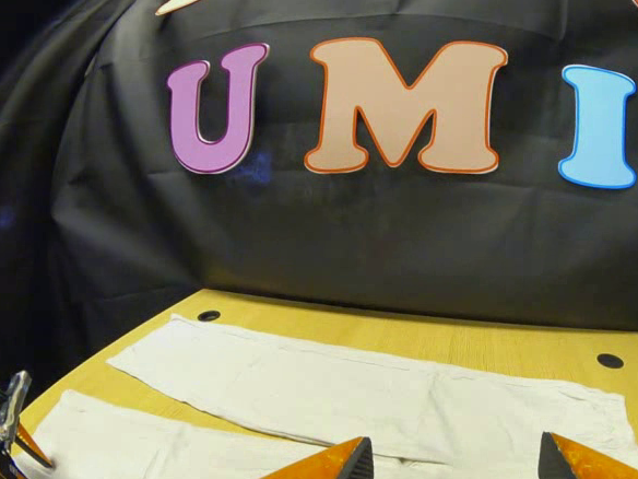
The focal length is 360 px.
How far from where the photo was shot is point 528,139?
1.765 ft

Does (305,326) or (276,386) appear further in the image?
(305,326)

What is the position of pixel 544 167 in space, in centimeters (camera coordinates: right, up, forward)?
(39.2, 16.6, 53.4)

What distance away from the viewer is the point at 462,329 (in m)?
0.631

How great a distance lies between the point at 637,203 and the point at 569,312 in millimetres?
298

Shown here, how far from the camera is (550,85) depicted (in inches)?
19.95

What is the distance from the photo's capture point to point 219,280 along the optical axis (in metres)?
0.838

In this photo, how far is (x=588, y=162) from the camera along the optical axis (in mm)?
501

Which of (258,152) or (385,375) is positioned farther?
(258,152)

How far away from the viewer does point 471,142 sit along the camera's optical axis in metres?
0.566

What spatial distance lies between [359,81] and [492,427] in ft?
2.164

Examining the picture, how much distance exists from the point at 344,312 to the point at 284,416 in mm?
364

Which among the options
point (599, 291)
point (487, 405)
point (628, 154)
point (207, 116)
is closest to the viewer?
point (487, 405)

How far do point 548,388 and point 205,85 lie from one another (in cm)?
89.4

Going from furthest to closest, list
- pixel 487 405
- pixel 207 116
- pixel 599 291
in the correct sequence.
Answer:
pixel 207 116, pixel 599 291, pixel 487 405

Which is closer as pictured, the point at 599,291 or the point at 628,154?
the point at 628,154

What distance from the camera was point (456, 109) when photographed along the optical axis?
55.9 centimetres

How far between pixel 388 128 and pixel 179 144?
0.443 meters

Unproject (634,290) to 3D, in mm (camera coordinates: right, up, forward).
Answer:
(629, -97, 493)

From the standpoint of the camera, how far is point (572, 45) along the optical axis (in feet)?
1.550

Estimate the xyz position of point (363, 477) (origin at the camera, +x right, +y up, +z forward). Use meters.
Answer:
(0.009, -0.113, 0.118)

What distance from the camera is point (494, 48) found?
51.4cm

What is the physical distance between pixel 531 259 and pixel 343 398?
0.445 meters
